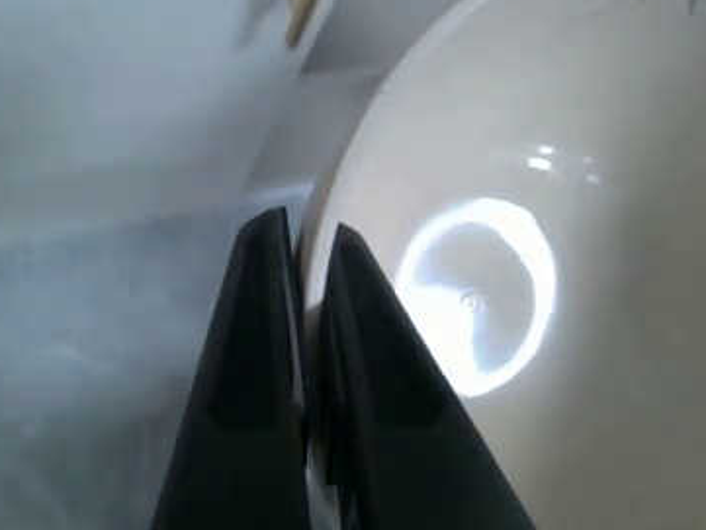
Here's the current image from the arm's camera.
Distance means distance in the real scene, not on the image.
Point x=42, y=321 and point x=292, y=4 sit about 556 mm from each other.
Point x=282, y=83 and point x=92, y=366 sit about 469 mm from each other.
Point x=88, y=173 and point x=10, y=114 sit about 164 mm from each other.
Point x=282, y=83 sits 523 mm from the camera.
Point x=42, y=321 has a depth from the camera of 763 mm.
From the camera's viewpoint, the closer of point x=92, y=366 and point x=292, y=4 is point x=292, y=4.
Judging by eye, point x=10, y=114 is 439 mm from the camera.
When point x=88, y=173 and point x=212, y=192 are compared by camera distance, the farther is point x=212, y=192.
